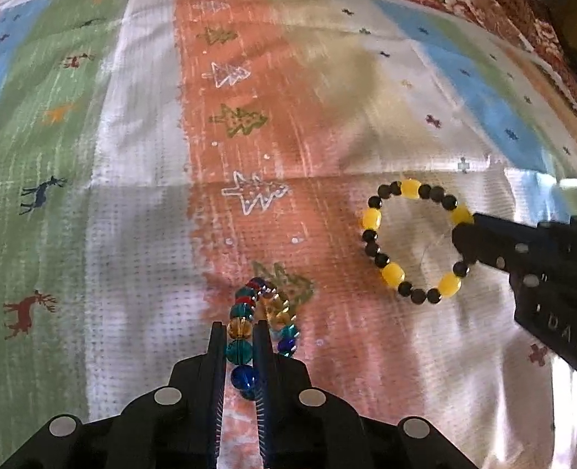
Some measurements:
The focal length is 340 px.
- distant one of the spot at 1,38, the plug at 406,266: plug not visible
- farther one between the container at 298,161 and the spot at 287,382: not in this picture
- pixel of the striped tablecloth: 12,162
